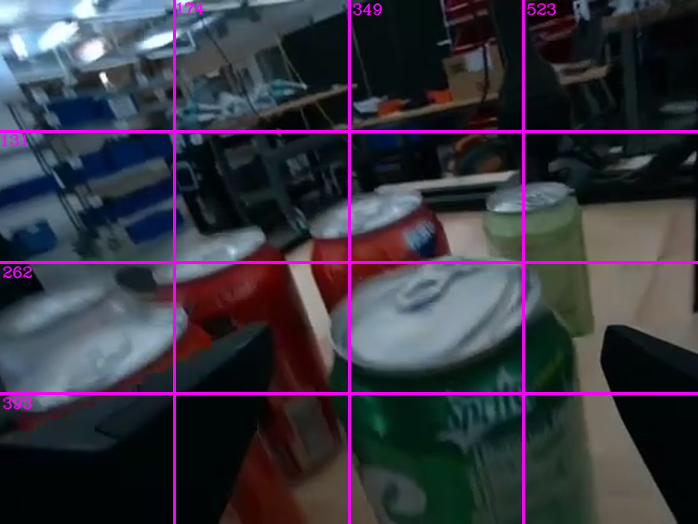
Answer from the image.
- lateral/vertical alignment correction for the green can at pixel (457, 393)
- Roughly 2 mm right and 6 mm down.
